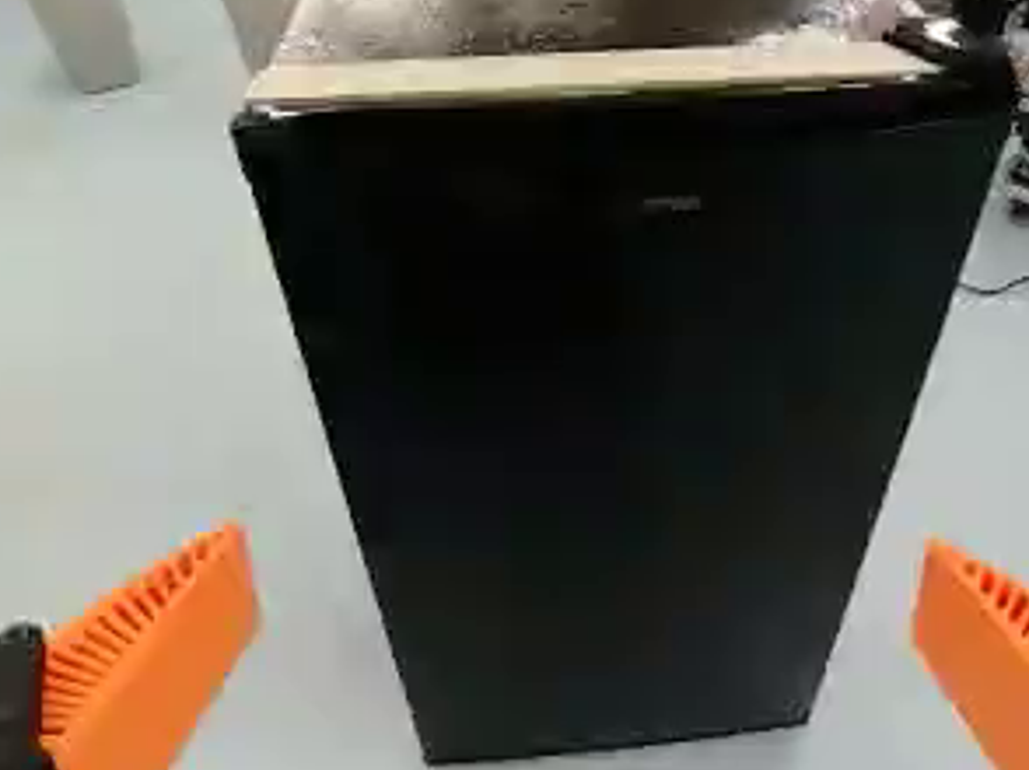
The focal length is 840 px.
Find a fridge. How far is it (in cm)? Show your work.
Location: (614, 411)
Endpoints: (301, 350), (938, 331)
Span in the image = √((938 - 301)² + (350 - 331)²) = 637 px
Real span ≈ 46.3 cm
Distance from the camera = focal length · real span / span in the image = 840 · 46.3 / 637 = 61.1 cm
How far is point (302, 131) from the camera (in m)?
0.485
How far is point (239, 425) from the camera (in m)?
1.457
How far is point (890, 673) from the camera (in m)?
1.093
